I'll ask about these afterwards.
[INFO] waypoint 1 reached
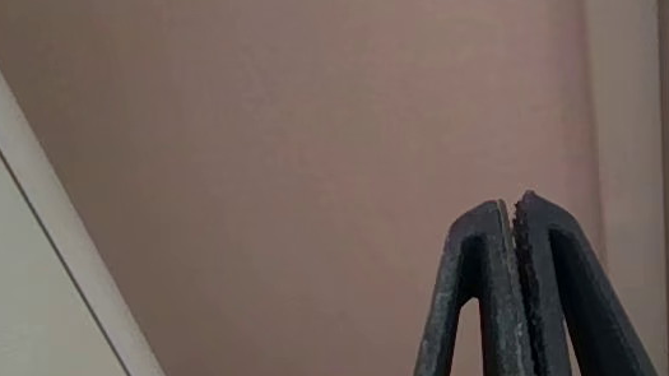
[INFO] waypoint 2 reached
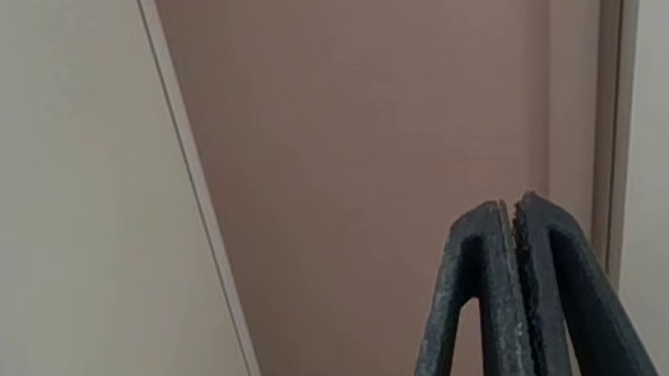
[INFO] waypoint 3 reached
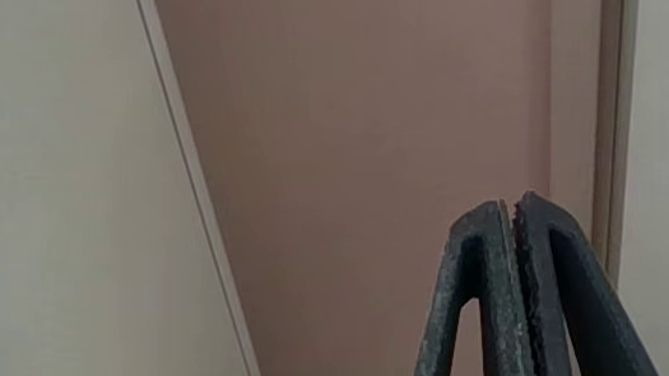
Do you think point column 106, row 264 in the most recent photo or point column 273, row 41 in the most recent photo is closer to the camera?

point column 106, row 264 in the most recent photo

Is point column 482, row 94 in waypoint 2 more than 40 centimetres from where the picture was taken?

yep

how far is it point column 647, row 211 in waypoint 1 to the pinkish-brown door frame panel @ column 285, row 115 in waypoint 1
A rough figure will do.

around 20 centimetres

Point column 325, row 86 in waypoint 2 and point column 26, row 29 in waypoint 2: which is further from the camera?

point column 325, row 86 in waypoint 2

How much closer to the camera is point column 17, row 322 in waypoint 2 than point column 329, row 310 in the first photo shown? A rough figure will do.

20 centimetres

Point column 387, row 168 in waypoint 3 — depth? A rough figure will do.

around 64 centimetres

